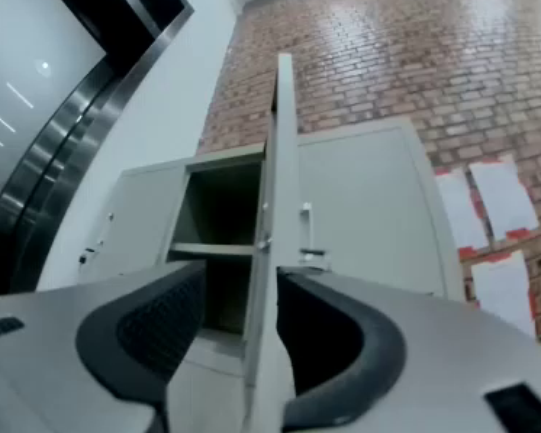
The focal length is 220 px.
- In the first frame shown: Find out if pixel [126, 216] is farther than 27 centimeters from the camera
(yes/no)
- yes
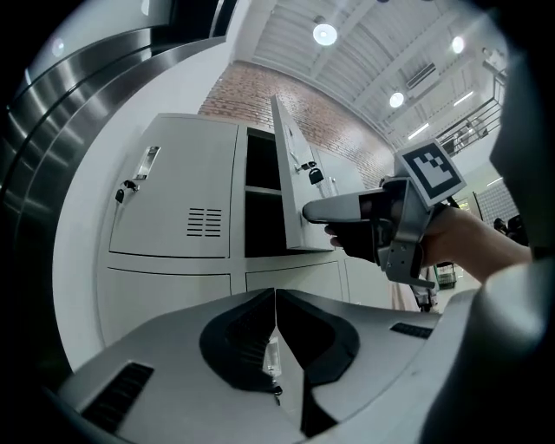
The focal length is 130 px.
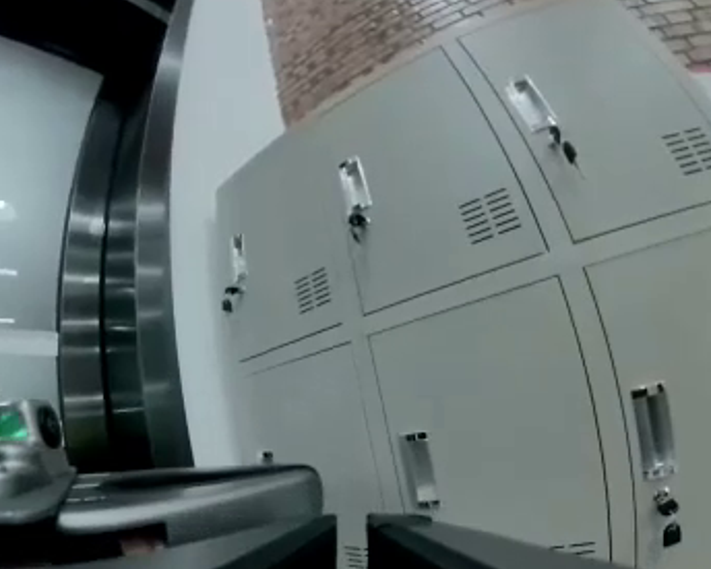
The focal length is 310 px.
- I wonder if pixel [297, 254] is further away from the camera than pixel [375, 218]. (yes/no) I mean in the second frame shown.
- yes
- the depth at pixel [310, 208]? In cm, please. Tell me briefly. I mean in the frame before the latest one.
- 15.9 centimeters or so.
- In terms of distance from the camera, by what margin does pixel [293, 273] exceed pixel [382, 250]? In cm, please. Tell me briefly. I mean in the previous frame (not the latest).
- Just about 14.5 centimeters.
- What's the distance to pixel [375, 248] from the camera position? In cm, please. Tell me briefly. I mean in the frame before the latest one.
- Looks like 14.0 centimeters.
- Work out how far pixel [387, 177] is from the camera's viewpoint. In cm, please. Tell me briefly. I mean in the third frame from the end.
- About 38.0 centimeters.
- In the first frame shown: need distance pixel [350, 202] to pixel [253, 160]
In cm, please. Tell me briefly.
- 22.1 centimeters or so.
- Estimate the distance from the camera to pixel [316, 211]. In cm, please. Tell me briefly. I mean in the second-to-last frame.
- 15.6 centimeters.
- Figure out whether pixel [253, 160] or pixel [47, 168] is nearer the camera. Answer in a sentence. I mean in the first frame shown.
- The nearer one is pixel [253, 160].
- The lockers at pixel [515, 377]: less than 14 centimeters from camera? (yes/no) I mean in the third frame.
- no
